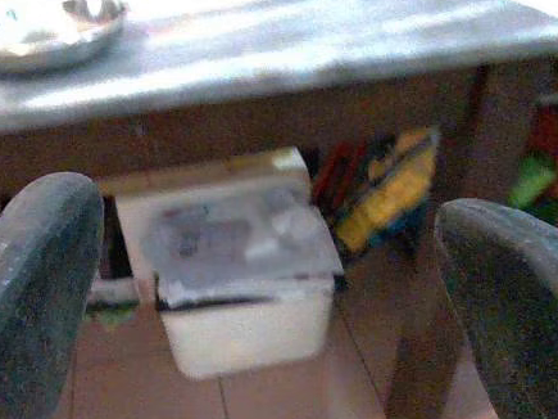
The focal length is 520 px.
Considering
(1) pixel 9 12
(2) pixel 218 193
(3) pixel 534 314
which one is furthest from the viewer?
(2) pixel 218 193

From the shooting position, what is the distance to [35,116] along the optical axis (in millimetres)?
373

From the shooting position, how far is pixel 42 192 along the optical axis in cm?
8.3

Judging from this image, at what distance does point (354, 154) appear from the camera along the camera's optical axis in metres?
1.207

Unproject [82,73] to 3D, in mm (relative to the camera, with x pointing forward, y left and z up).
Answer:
(414, 163, 112)

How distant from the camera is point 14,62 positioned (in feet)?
1.276

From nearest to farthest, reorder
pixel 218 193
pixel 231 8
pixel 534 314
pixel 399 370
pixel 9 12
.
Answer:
pixel 534 314, pixel 9 12, pixel 231 8, pixel 399 370, pixel 218 193

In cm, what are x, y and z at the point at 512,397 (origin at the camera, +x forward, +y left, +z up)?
(8.2, -3.5, -2.8)

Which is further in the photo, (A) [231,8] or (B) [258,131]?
(A) [231,8]

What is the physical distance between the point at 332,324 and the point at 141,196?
18.83 inches

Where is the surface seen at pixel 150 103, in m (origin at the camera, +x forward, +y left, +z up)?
(0.390, 0.099, 0.082)

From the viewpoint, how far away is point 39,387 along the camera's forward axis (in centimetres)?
7.1

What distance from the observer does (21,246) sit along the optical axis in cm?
6.8

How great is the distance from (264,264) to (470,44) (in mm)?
538

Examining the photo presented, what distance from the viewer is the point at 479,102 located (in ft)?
1.634

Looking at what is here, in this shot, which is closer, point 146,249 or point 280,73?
point 280,73

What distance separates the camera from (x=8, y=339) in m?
0.061

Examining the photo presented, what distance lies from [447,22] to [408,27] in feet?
0.126

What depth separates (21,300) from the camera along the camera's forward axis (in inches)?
2.48

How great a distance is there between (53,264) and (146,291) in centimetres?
110.4

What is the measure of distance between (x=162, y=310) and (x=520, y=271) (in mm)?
834

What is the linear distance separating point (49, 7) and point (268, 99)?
9.79 inches

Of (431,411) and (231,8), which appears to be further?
(431,411)
